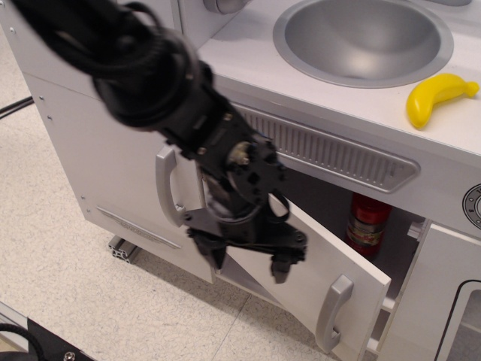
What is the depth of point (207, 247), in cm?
37.3
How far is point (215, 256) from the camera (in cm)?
39.3
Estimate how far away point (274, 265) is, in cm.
36.4
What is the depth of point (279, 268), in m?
0.366
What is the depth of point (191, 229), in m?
0.383
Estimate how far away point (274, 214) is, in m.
0.362
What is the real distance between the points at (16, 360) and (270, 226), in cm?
19.1
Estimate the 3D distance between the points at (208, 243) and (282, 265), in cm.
6.3
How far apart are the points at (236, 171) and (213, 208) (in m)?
0.064
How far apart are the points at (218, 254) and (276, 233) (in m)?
0.072
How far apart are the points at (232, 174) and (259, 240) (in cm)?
10.5
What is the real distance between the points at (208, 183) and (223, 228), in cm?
5.0
